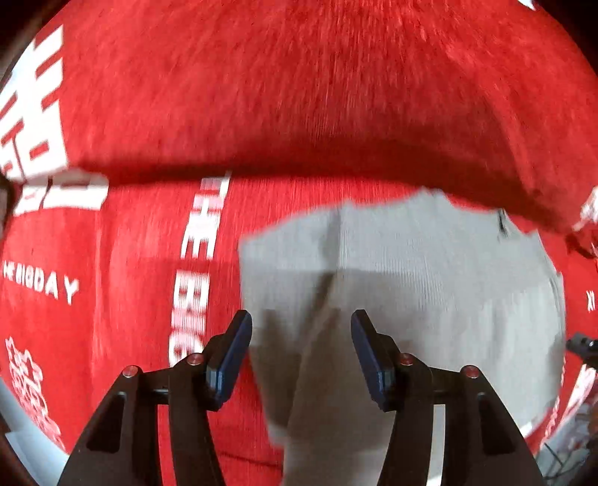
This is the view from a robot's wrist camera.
Query: Pixel (379, 381) further away than pixel (487, 300)? True or false?
Result: False
Query: Pixel (337, 449) further away than pixel (306, 191)? True or false?
Result: False
Query: What's the z-distance of pixel (450, 303) from the camera?
Result: 16.5 cm
